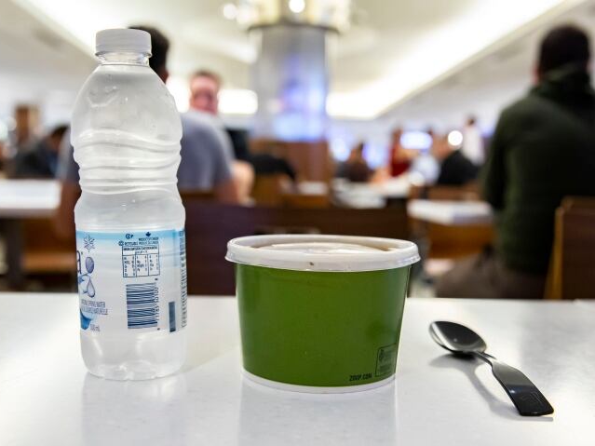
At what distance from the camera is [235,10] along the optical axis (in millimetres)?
7736

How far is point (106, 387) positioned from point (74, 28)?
27.9ft

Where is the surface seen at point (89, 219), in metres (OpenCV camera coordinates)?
(-0.20, 0.00, 0.58)

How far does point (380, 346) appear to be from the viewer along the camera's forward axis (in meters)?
0.55

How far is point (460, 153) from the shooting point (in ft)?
19.0

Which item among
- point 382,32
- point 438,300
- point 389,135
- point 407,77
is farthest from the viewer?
point 389,135

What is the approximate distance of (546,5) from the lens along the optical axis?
667cm

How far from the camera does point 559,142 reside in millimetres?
2043

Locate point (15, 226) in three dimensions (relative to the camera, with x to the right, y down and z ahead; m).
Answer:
(-1.31, 0.02, 2.77)

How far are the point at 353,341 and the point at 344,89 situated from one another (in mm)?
15583

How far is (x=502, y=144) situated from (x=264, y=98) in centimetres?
637

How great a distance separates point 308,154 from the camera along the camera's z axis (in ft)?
22.7

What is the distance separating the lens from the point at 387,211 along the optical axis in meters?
1.28

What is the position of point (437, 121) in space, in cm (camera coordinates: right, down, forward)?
(453, -329, 1945)

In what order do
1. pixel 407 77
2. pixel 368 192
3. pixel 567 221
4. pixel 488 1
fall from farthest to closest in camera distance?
pixel 407 77 → pixel 488 1 → pixel 368 192 → pixel 567 221

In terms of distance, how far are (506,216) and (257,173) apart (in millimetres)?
2667

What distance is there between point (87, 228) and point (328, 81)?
26.9 feet

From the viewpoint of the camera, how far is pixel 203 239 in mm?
1346

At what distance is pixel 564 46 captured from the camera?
2.16 m

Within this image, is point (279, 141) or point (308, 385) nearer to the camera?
point (308, 385)

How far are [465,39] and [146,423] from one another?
938 cm

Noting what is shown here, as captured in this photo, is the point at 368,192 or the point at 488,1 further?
the point at 488,1

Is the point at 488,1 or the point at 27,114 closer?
the point at 488,1
